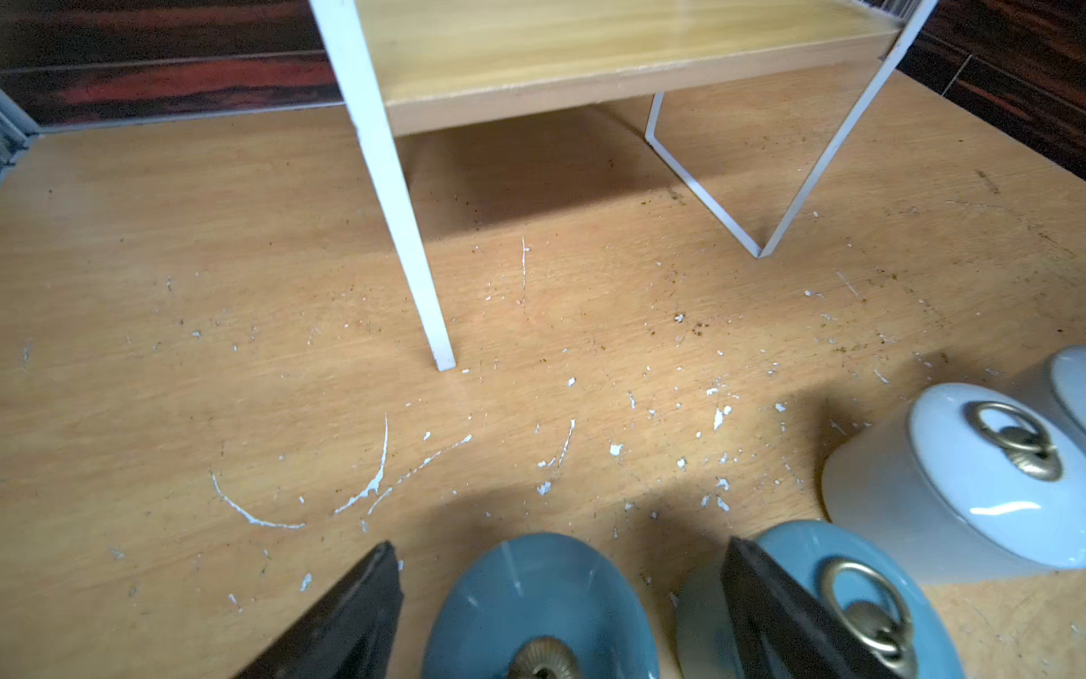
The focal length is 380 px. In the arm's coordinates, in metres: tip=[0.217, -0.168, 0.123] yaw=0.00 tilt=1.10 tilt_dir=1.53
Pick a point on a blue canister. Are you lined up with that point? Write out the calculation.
Blue canister: pixel (538, 611)
Going straight down, the gripper lands at: (549, 580)
Error right in the picture ≈ -0.004 m
Error up in the picture ≈ -0.008 m
Picture right, in the arm's axes = (cos(yaw), sin(yaw)) = (cos(0.00), sin(0.00)) = (1.000, 0.000)
Picture up, in the arm's axes = (-sin(yaw), cos(yaw)) = (0.000, 1.000)
Move = error right * picture right + error up * picture up = -0.004 * (1.000, 0.000) + (-0.008) * (0.000, 1.000) = (-0.004, -0.008) m
New position = tip + move = (0.217, -0.168) + (-0.004, -0.008) = (0.213, -0.176) m
Distance to move = sqrt((-0.004)^2 + (-0.008)^2) = 0.009 m
Lined up (within 0.02 m)? 0.009 < 0.02, so yes
